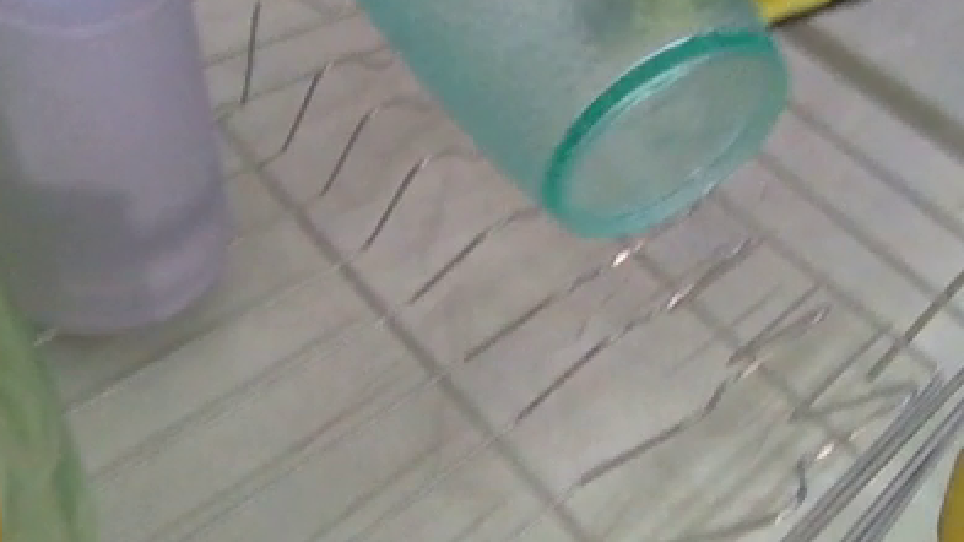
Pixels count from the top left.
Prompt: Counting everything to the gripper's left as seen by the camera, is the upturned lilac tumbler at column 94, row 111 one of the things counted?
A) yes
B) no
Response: A

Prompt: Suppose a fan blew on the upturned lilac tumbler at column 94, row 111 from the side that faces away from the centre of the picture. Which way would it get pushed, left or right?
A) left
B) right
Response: B

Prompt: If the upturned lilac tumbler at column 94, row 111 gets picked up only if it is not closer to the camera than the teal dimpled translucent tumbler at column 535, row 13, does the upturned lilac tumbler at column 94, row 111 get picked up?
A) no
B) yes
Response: B

